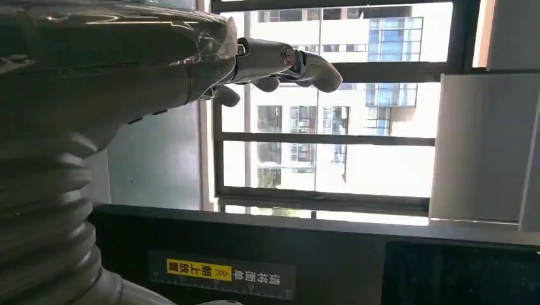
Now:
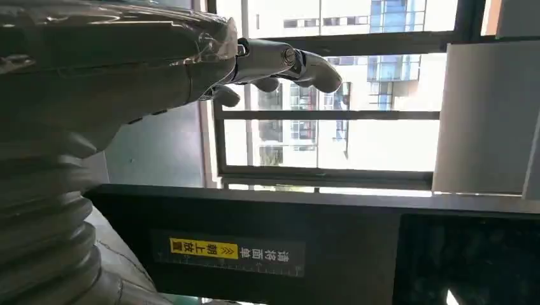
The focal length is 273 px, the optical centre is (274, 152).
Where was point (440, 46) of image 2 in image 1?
[435, 76]
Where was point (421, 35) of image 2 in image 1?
[416, 65]
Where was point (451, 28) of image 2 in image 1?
[444, 60]
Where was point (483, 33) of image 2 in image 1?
[474, 65]
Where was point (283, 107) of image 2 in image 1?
[283, 129]
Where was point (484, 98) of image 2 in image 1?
[478, 127]
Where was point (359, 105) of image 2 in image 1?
[357, 129]
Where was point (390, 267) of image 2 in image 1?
[377, 293]
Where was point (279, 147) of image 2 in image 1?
[278, 168]
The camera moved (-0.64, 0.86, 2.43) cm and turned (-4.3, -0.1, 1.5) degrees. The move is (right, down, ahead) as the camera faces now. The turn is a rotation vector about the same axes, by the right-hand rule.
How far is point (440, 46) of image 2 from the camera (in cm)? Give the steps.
Match in image 1: (435, 76)
Lens distortion: small
Without the rotation = (435, 76) rotated by (4.3, 0.1, -1.5) degrees = (437, 49)
Disparity in x = 437 - 440 = -3 px, too small to triangulate
Estimated depth ≈ 151.3 cm
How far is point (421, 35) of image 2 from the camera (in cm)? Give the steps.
Match in image 1: (416, 65)
Lens distortion: small
Without the rotation = (416, 65) rotated by (4.3, 0.1, -1.5) degrees = (418, 38)
Disparity in x = 418 - 421 = -3 px, too small to triangulate
Estimated depth ≈ 152.2 cm
